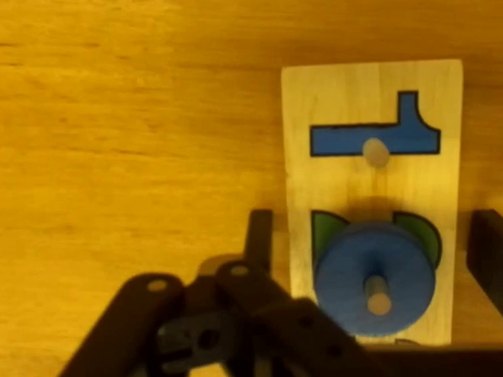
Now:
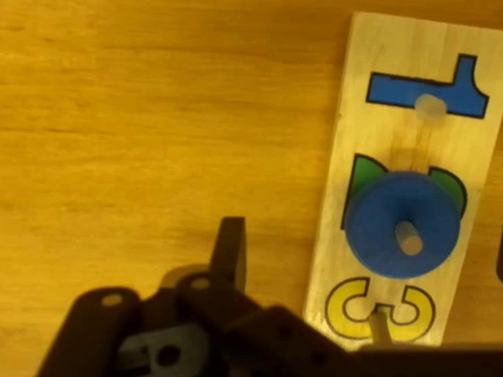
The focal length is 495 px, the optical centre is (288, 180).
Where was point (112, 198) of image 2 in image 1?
[178, 224]
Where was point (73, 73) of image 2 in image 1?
[147, 92]
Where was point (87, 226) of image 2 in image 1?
[151, 253]
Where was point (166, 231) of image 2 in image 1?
hidden
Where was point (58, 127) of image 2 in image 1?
[128, 148]
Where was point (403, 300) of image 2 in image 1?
hidden
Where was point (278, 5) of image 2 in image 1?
[368, 23]
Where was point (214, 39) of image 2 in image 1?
[297, 59]
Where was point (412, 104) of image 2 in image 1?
moved
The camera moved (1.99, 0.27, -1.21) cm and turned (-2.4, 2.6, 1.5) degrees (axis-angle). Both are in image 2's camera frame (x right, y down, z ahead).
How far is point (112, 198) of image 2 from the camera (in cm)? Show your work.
In image 1: (178, 224)
Lens distortion: small
Without the rotation = (178, 224) rotated by (2.4, -2.6, -1.5) degrees = (155, 207)
Disparity in x = 155 − 112 = 43 px
Pixels from centre = 155 − 288 = -133 px
Depth = (focal length × move right − pixels from centre × move ahead) / disparity = (495 × 1.99 − (-133) × (-1.21)) / 43 = (985.05 − 160.93) / 43 = 824.12 / 43 = 19.2 cm
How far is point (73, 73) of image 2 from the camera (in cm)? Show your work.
In image 1: (147, 92)
Lens distortion: small
Without the rotation = (147, 92) rotated by (2.4, -2.6, -1.5) degrees = (118, 73)
Disparity in x = 118 − 73 = 45 px
Pixels from centre = 118 − 288 = -170 px
Depth = (focal length × move right − pixels from centre × move ahead) / disparity = (495 × 1.99 − (-170) × (-1.21)) / 45 = (985.05 − 205.7) / 45 = 779.35 / 45 = 17.3 cm
